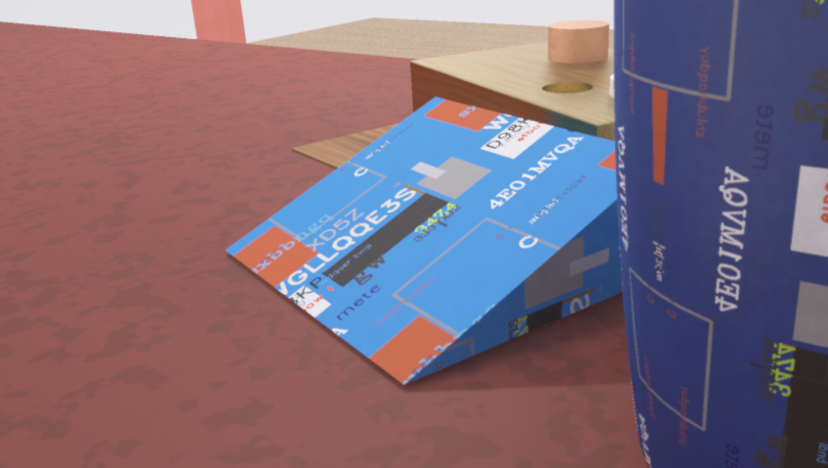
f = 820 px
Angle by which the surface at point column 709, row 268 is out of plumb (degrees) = 4
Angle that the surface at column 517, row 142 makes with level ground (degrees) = 22
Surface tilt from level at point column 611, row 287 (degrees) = 90
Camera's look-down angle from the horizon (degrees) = 22
